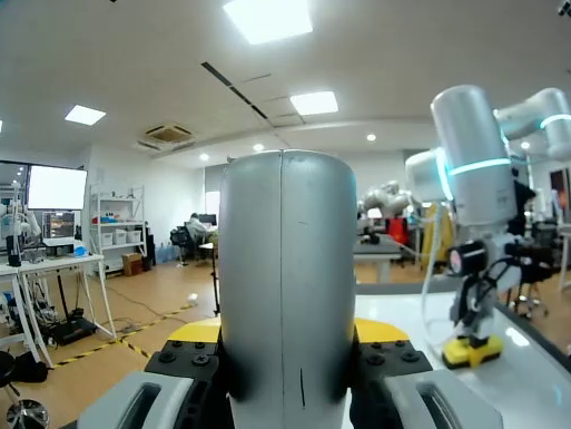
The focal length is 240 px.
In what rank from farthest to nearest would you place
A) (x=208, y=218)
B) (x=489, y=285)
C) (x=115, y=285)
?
(x=208, y=218)
(x=115, y=285)
(x=489, y=285)

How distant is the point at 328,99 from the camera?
2.957 metres

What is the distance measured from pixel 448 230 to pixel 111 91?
487.9cm

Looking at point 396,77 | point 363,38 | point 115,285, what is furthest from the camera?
point 115,285

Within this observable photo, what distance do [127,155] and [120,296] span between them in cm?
314.8

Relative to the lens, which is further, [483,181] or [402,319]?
[402,319]

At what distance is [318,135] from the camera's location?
424.5cm

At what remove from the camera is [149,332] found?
5.558 feet

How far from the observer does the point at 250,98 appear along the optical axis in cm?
295.4

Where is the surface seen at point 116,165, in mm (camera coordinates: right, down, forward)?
(-3522, -1033, 3912)

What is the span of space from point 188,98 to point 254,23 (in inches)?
65.79

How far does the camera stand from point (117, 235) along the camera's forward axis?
12.174ft

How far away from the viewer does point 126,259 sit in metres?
3.627

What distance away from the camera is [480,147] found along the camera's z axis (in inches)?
8.16

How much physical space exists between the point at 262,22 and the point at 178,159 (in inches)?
169.70

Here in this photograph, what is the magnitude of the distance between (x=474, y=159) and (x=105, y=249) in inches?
186.01

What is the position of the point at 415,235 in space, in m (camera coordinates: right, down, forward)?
(2.554, 0.408, 4.124)

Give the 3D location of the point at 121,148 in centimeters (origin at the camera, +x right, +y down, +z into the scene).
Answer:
(-349.3, -141.3, 400.9)

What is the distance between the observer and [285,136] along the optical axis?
426.0 centimetres

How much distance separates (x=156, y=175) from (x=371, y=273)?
490.6cm

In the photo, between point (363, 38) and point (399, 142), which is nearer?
point (363, 38)

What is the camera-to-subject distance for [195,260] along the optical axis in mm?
5113

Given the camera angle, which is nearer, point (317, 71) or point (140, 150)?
point (317, 71)
